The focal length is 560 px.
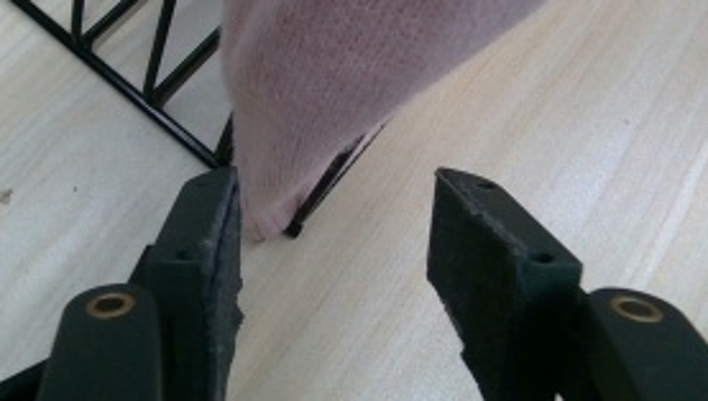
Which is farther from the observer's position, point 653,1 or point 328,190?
point 653,1

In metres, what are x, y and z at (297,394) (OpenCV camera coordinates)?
(-0.018, 0.059, 0.171)

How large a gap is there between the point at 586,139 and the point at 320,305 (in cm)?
11.2

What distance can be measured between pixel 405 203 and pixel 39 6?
14.6 centimetres

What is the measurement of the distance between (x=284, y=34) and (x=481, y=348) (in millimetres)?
57

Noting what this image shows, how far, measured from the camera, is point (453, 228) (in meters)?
0.099

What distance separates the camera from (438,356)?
0.181 meters

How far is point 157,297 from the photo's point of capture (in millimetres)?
72

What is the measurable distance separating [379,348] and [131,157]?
0.332 ft

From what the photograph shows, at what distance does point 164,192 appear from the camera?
17.6 cm

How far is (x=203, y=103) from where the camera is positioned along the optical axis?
185 mm

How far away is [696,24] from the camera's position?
0.741 feet

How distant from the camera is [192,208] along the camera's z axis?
0.088 meters

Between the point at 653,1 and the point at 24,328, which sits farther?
the point at 653,1

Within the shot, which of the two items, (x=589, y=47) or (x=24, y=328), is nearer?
(x=24, y=328)

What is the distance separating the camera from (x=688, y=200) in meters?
0.208

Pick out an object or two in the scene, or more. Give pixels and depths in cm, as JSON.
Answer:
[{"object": "cloth", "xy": [387, 14], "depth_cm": 7.5}, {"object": "rack", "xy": [83, 26], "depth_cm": 18.3}]

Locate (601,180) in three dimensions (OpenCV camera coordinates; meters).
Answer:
(0.086, -0.007, 0.204)
